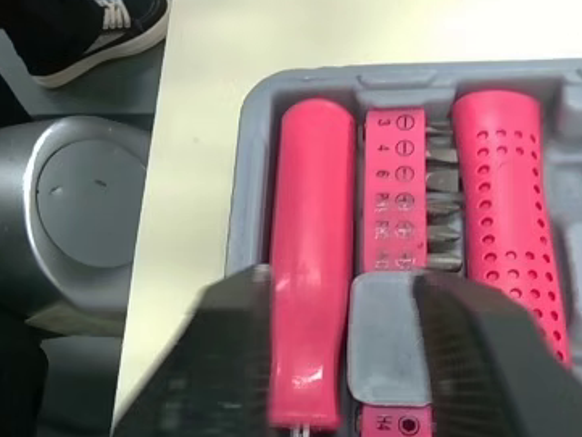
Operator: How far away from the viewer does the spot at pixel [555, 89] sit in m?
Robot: 0.167 m
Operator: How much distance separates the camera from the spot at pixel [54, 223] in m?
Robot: 0.255 m
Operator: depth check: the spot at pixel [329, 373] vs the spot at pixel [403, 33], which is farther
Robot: the spot at pixel [403, 33]
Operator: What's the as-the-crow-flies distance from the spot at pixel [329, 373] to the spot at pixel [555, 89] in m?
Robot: 0.095 m
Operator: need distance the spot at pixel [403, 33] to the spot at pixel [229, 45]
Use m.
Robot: 0.056 m
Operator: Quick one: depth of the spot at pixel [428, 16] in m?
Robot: 0.200 m
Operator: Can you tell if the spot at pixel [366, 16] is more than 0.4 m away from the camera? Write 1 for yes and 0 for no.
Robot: 0
